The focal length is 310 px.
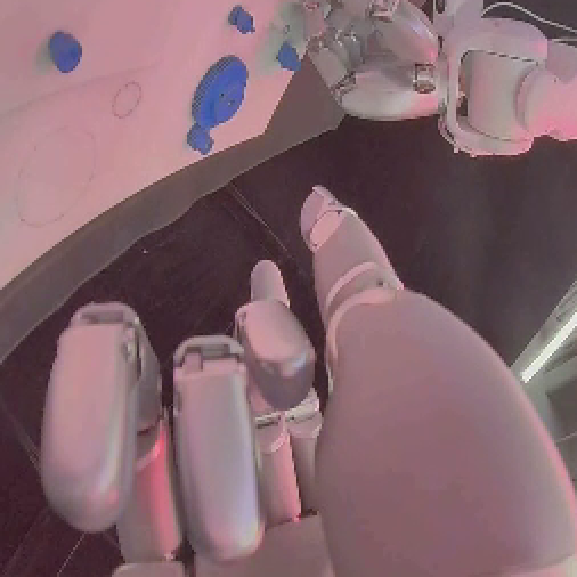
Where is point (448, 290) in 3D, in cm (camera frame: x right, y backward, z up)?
(64.8, -114.0, 0.2)

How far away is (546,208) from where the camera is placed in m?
0.931

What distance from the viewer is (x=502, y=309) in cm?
109.0

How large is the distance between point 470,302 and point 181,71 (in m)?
1.248

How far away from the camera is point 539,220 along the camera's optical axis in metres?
0.952

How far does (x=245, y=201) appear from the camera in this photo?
96.9 centimetres

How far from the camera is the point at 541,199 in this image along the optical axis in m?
0.929

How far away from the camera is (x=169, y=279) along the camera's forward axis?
2.803 ft

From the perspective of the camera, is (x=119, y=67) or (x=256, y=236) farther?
(x=256, y=236)

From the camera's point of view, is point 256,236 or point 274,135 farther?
point 256,236

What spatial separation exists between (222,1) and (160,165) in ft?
0.444

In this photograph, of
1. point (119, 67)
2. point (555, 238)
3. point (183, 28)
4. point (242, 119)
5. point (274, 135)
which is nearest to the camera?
point (119, 67)

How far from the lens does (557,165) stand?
2.858 ft

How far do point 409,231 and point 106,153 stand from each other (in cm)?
108.4

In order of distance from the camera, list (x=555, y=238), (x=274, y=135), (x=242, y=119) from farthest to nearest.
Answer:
(x=555, y=238)
(x=274, y=135)
(x=242, y=119)

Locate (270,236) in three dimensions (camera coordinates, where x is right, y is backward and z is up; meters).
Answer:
(-0.060, -0.999, 0.136)

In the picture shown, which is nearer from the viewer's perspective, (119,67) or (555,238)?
(119,67)

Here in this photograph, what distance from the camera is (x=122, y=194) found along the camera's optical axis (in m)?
0.260

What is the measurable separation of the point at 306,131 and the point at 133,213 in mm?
436

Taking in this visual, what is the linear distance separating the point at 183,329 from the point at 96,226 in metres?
0.611

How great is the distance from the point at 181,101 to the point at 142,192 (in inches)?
3.29

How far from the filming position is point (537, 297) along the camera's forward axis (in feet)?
3.381

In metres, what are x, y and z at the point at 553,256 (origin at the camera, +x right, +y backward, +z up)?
(1.087, -0.967, 0.141)
